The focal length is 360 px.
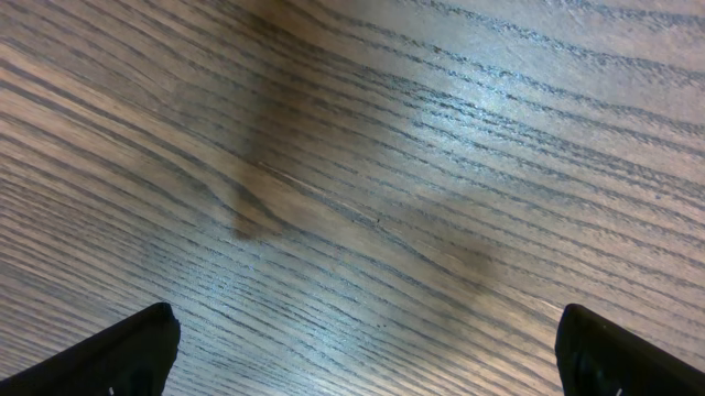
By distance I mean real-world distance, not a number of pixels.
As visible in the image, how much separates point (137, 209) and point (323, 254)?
0.064 meters

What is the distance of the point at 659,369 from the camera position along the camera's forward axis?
62mm

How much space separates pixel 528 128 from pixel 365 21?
0.195 ft

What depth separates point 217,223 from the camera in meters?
0.120

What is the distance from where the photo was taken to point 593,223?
120mm

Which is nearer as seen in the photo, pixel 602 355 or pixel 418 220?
pixel 602 355

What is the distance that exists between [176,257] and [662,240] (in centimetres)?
16.8

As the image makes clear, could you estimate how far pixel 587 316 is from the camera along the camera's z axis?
3.17 inches

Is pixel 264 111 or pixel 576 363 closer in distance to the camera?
pixel 576 363

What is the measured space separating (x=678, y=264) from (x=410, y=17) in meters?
0.126

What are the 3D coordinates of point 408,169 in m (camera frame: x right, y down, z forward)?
(0.017, -0.009, 0.115)

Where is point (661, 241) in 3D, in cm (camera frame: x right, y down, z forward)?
(10.6, 1.5, 12.2)

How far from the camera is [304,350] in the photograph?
0.135 metres

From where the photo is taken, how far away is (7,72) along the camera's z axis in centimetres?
10.5

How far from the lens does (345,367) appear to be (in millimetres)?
137

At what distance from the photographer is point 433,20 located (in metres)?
0.102

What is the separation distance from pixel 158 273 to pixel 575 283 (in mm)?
148

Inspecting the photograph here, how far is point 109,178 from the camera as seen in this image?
0.115 m

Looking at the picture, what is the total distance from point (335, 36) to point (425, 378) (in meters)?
0.127

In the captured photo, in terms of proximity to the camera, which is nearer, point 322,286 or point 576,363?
point 576,363

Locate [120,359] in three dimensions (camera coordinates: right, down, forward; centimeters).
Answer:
(-4.7, 3.2, 7.0)
